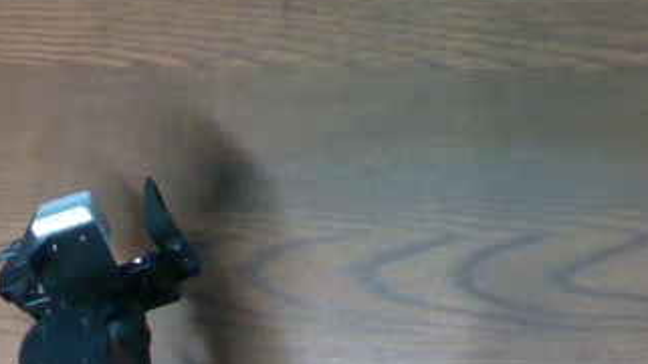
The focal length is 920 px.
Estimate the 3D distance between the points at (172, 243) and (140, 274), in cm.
3.7
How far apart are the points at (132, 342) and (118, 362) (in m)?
0.07
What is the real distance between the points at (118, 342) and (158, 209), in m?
0.14
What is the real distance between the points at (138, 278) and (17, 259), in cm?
9.6
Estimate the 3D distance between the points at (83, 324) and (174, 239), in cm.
13.4
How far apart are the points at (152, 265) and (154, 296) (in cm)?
4.5
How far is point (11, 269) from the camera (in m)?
0.70
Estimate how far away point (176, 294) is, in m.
0.73
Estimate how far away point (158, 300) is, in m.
0.73
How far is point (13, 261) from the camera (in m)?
0.70
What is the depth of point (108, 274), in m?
0.69
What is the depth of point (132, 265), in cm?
69.1
